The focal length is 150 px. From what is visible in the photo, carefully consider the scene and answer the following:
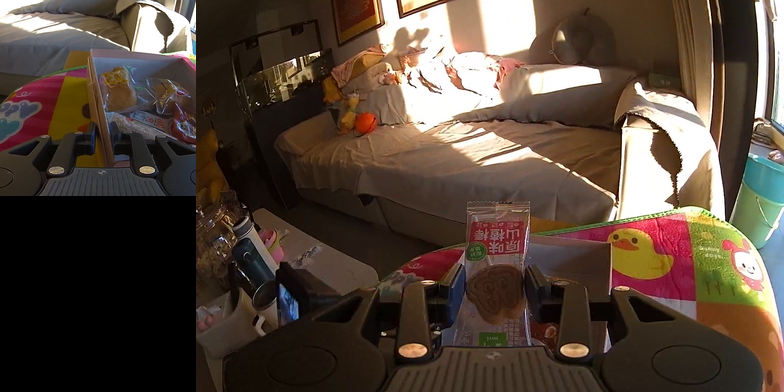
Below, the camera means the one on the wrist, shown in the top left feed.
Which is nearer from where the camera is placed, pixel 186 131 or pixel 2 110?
pixel 186 131

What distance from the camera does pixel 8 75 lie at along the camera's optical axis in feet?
2.400

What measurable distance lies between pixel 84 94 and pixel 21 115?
0.109 metres

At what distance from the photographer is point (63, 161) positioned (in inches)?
2.63

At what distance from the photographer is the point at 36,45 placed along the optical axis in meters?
0.640

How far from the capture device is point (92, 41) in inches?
26.68

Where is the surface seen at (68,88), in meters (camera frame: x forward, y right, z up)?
(0.266, -0.052, 0.017)

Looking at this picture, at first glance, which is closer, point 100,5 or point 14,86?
point 14,86

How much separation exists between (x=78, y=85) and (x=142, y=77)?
120 millimetres

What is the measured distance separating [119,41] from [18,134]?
0.651 m

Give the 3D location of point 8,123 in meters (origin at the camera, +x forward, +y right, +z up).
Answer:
(0.190, -0.127, -0.038)

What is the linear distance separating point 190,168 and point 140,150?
0.091ft

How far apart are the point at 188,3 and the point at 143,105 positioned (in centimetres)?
125.0

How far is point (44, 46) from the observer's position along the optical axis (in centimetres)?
64.3

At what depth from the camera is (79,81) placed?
28.6 centimetres

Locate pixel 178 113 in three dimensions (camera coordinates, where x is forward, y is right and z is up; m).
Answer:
(0.196, 0.114, -0.023)

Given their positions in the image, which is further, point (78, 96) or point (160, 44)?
point (160, 44)

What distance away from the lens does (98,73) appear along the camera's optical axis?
257 millimetres

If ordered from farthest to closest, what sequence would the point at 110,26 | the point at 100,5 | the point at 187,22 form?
the point at 100,5, the point at 110,26, the point at 187,22

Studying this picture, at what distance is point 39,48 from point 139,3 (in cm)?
50.9

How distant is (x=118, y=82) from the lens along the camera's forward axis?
0.222 metres

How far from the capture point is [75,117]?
220 millimetres

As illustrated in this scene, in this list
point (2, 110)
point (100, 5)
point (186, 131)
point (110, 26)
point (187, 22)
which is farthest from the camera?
point (100, 5)
